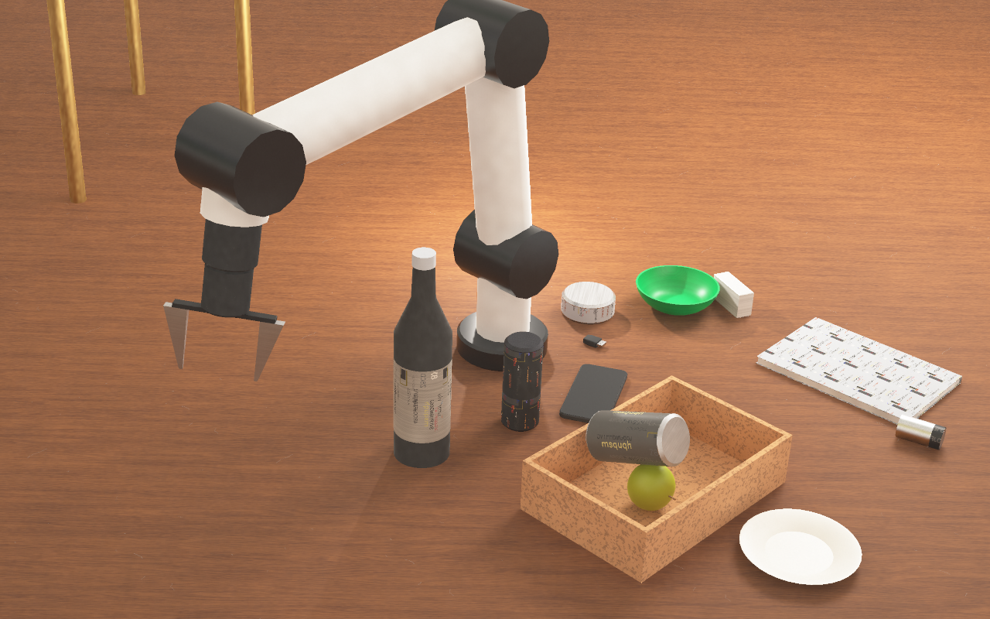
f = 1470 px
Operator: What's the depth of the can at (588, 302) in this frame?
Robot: Roughly 2.29 m
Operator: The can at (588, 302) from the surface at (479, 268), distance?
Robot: Roughly 0.24 m
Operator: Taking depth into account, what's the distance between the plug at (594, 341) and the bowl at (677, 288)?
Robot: Roughly 0.23 m
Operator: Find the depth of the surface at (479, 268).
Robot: Roughly 2.12 m
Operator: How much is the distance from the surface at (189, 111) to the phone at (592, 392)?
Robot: Roughly 1.30 m
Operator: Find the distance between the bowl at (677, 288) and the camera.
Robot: Roughly 2.39 m
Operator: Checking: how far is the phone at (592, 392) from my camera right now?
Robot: Roughly 2.11 m
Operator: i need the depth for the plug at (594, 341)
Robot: Roughly 2.23 m
